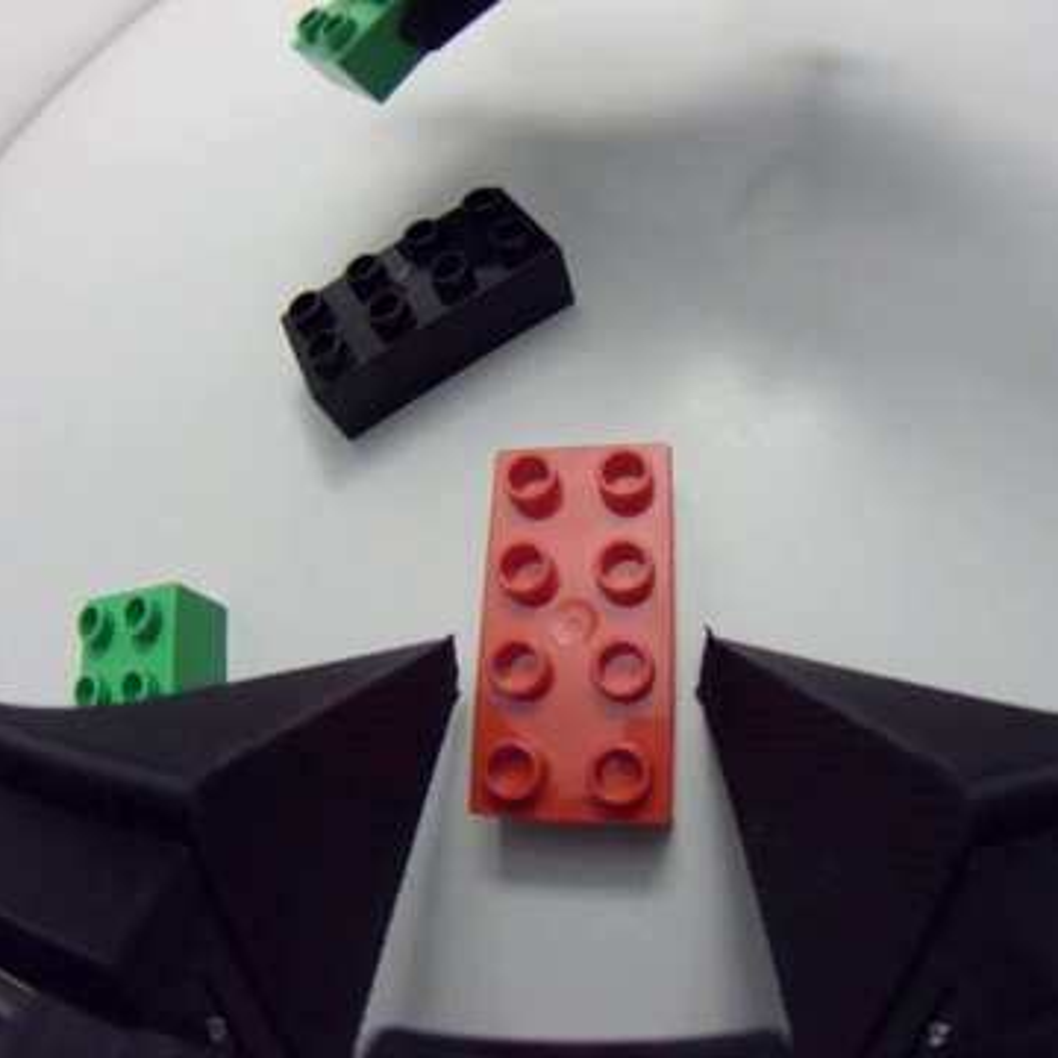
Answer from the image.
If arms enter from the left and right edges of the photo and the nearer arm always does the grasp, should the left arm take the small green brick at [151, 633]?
yes
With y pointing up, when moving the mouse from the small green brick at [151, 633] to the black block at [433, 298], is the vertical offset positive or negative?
positive
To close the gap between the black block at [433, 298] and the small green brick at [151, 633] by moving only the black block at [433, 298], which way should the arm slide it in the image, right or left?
left
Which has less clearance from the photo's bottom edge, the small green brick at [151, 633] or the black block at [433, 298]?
the small green brick
